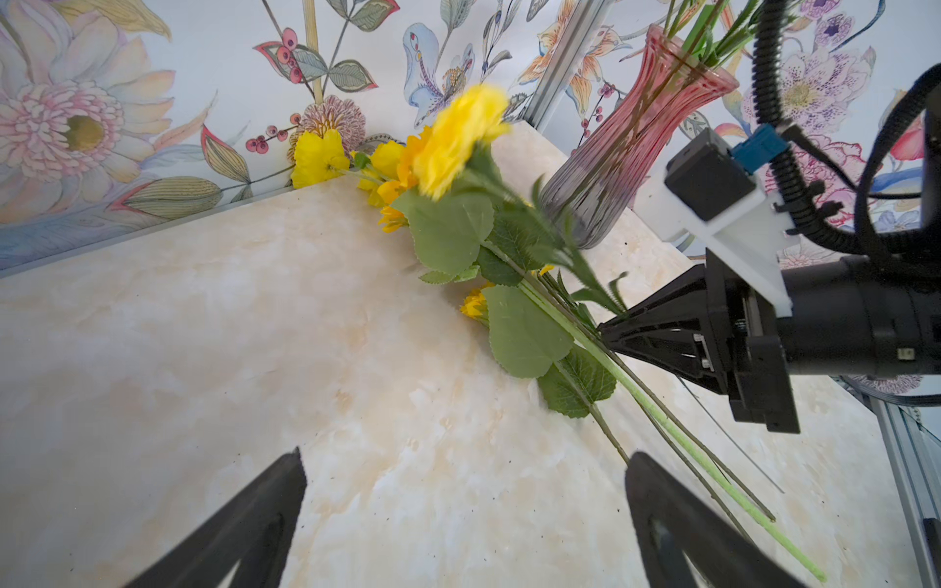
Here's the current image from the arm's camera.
The photo places the vase @ (636, 143) at a depth of 35 centimeters.
The gripper is lined up with the vase @ (636, 143) once it moves 18 centimeters to the right and 6 centimeters up.
